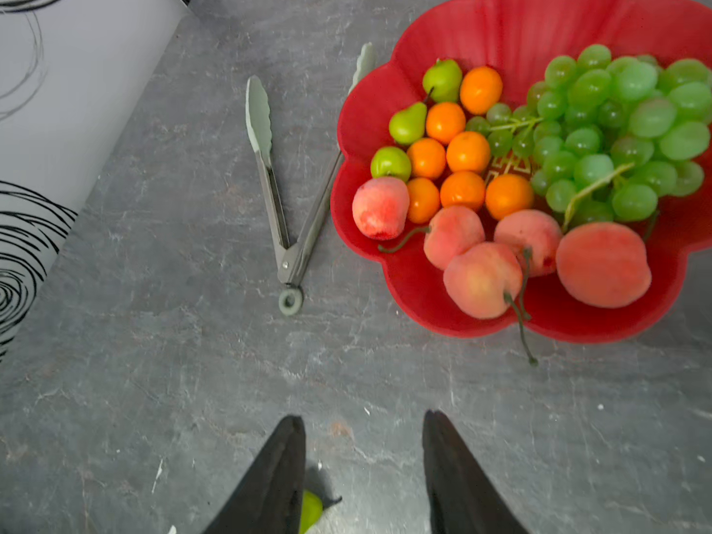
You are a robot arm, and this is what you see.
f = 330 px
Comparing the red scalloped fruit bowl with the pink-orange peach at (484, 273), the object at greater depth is the red scalloped fruit bowl.
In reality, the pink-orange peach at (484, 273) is 40 mm wide.
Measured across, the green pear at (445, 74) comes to 31 mm.
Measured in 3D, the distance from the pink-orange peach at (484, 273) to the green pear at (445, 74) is 163 mm.
